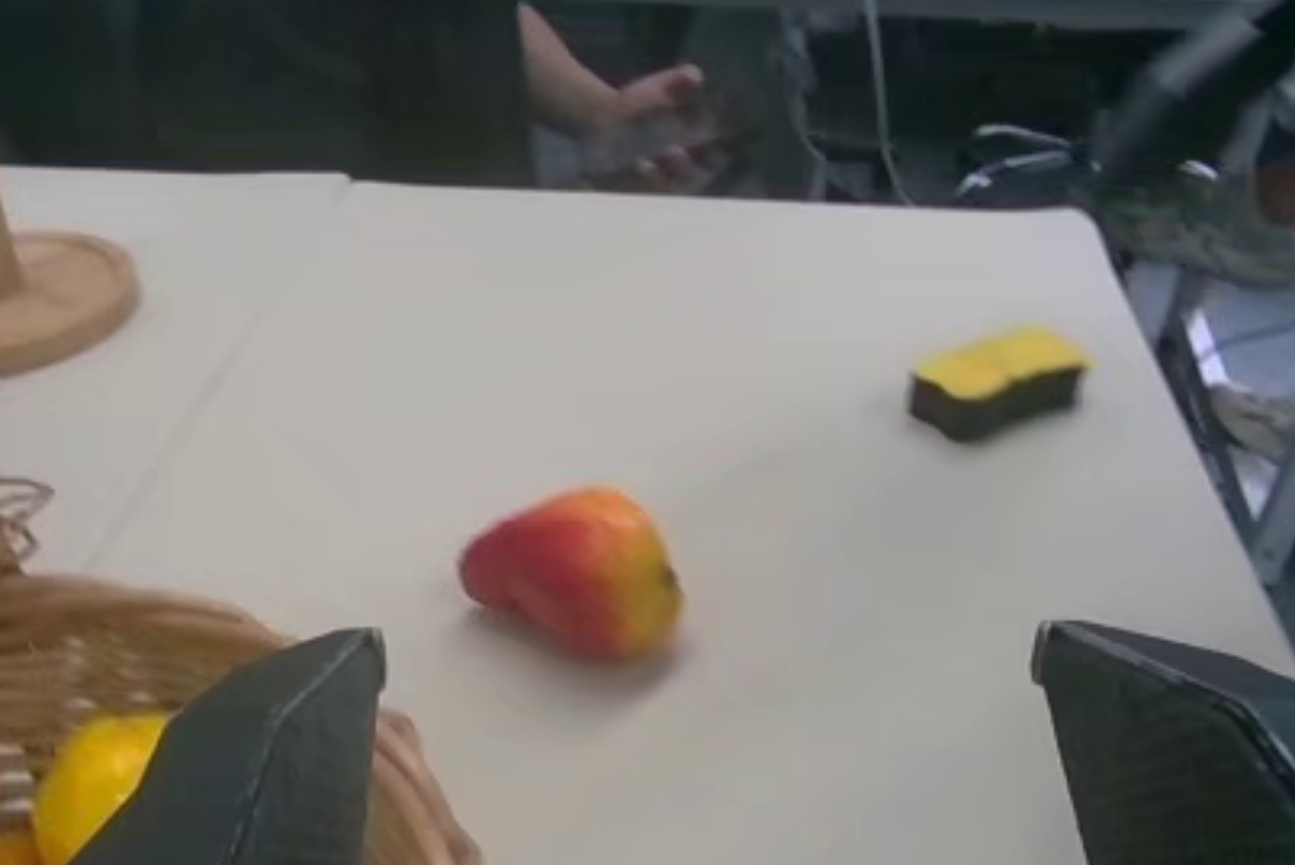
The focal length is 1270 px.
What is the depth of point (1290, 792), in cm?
6.9
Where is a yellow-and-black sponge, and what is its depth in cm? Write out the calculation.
Pixel: (997, 381)
Endpoints: (910, 413), (1083, 355)
Size in the image = sqrt((1083 - 910)^2 + (413 - 355)^2) = 182 px
Actual size ≈ 7.8 cm
Distance = focal length * actual size / size in the image = 1270 * 7.8 / 182 = 54.4 cm
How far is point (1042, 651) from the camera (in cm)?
10.8
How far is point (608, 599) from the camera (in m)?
0.38
